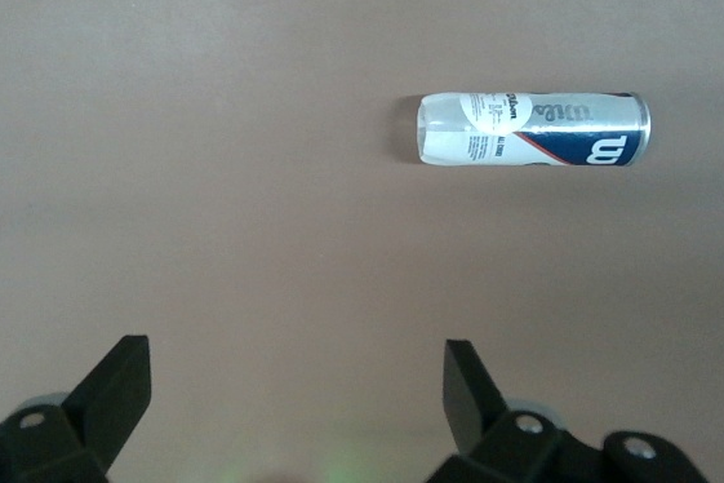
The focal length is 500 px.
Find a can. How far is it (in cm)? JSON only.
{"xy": [463, 128], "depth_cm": 48.4}
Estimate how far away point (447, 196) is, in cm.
57.5
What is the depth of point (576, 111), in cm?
48.2
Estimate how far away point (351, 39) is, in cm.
53.8
